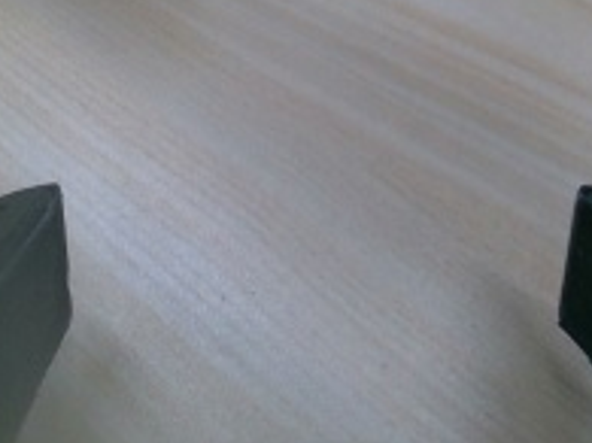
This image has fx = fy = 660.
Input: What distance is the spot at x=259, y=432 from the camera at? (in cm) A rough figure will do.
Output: 11 cm
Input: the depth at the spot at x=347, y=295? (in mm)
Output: 118 mm
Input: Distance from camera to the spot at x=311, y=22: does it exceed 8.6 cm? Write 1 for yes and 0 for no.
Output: 1
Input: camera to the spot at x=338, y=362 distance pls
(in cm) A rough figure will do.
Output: 11 cm
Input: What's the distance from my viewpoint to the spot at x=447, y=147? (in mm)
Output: 134 mm
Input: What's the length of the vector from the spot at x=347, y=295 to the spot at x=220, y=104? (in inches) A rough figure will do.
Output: 2 in
